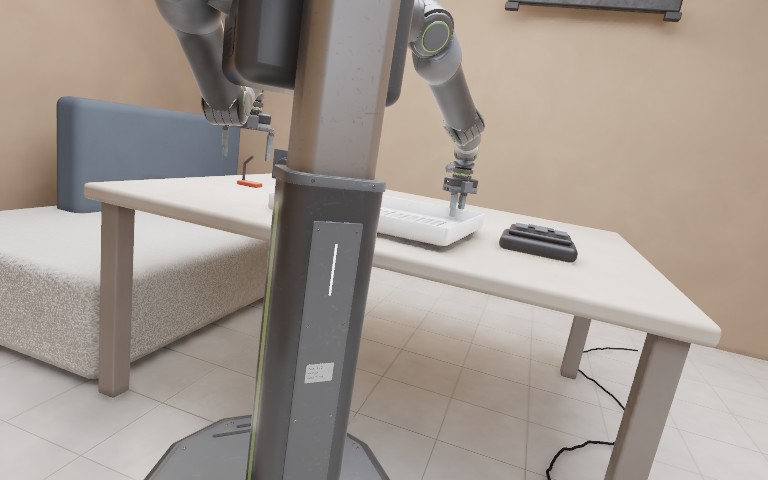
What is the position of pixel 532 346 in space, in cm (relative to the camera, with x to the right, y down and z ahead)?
(81.3, 58.3, 252.4)

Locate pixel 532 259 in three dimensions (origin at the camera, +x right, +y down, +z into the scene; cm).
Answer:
(41.3, 5.4, 128.1)

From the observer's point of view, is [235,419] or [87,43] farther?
[87,43]

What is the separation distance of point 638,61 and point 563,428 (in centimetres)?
225.7

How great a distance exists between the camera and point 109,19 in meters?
2.810

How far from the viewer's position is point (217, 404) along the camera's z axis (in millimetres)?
1608

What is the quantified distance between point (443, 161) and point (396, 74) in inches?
99.65

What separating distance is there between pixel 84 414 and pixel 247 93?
116.5 cm

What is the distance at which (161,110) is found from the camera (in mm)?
2715

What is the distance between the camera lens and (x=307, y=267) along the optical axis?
68.5 centimetres

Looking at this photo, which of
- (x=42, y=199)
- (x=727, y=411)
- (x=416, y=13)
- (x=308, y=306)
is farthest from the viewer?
(x=42, y=199)

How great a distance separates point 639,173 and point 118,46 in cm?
338.0

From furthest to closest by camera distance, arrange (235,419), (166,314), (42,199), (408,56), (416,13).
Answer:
(408,56)
(42,199)
(166,314)
(235,419)
(416,13)

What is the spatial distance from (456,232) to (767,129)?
254.4 cm

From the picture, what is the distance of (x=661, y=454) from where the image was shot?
5.629 ft

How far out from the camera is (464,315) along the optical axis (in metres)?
2.835

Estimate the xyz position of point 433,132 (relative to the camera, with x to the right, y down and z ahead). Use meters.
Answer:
(0.351, -0.763, 3.270)

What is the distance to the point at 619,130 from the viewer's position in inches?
114.30

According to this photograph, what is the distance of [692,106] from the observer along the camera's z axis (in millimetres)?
2762

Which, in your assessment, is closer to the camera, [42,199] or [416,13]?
[416,13]

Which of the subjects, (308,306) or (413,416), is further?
(413,416)

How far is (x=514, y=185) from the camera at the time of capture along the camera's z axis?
10.353ft

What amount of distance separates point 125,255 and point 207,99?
75.7 centimetres
